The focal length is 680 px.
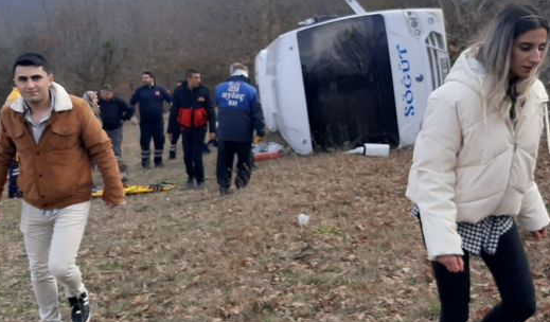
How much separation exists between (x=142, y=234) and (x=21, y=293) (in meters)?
1.97

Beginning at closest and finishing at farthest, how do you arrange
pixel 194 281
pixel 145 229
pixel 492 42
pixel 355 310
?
pixel 492 42 → pixel 355 310 → pixel 194 281 → pixel 145 229

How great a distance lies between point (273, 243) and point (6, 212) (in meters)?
5.84

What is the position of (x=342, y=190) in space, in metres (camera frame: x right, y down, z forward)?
(0.95, 0.41, 9.48)

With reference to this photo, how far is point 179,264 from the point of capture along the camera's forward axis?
22.4ft

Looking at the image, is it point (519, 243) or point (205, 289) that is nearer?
point (519, 243)

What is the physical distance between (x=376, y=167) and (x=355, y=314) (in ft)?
19.8

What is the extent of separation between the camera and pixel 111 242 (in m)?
8.13

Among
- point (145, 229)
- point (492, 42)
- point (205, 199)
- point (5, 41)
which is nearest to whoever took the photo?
point (492, 42)

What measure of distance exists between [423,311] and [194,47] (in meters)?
36.6

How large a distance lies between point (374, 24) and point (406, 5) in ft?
35.6

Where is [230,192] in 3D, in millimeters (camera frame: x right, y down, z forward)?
(-671, 472, 10298)

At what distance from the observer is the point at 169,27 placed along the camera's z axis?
48005mm

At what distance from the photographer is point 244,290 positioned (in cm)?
579

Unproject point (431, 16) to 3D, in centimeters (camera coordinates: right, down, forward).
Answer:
(291, -268, 1245)

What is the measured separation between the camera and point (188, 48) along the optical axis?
41325mm

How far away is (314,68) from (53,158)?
861 centimetres

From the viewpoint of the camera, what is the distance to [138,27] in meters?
49.6

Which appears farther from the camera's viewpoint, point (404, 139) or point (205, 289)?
point (404, 139)

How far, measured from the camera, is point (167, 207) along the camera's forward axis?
9940 millimetres

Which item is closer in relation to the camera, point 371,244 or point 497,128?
point 497,128

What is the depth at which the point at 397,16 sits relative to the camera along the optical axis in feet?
40.4

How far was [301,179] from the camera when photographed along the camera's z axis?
35.2 feet
